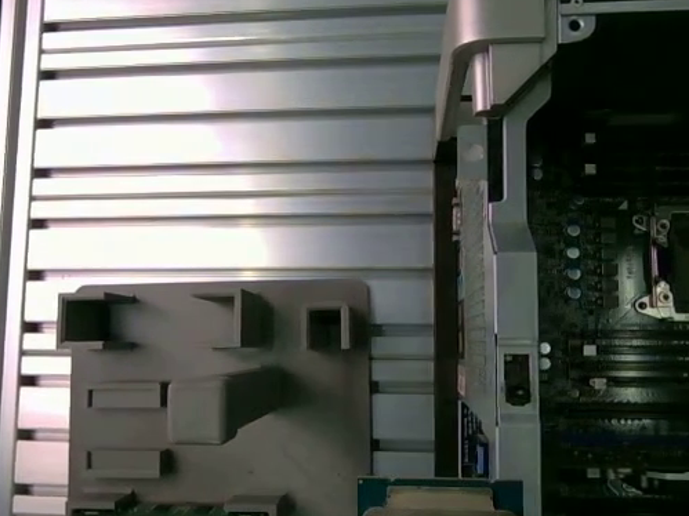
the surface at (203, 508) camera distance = 36 cm
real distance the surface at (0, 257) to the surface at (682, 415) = 49 cm
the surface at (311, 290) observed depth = 38 cm
